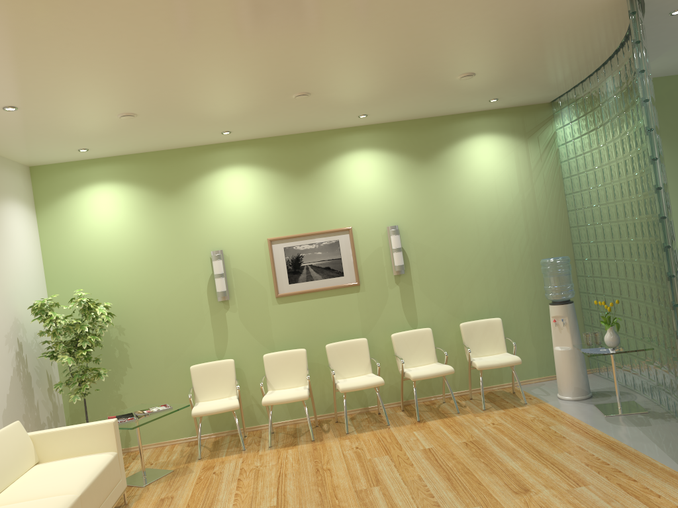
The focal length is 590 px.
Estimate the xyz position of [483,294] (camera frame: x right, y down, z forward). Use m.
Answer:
(1.74, 0.49, 7.06)

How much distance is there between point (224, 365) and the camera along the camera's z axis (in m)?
6.60

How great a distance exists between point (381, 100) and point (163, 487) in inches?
167

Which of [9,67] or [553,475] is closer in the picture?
[9,67]

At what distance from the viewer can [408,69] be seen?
5.02 meters

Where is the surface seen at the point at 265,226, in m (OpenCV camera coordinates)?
(-0.85, -0.32, 6.83)

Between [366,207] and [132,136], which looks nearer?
[132,136]

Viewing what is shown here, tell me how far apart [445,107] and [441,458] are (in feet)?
12.4

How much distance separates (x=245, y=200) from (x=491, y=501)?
418cm

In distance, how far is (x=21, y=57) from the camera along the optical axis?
11.9 ft

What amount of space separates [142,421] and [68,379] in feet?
3.99

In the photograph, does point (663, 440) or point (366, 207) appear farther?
point (366, 207)

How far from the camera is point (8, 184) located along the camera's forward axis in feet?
19.8

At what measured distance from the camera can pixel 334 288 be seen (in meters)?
6.87

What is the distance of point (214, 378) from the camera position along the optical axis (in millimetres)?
6560

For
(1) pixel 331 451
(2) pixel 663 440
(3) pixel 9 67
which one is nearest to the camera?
(3) pixel 9 67

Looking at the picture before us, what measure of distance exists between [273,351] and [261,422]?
32.5 inches

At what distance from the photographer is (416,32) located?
4.16m

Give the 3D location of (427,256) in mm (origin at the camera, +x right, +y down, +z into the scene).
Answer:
(1054, 36, 7003)

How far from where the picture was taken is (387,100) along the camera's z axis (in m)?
5.97

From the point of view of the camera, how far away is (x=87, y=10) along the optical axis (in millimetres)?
3137

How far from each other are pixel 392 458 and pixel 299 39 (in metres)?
3.59

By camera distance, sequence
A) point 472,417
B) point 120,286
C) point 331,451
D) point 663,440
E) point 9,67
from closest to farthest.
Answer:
point 9,67 < point 663,440 < point 331,451 < point 472,417 < point 120,286
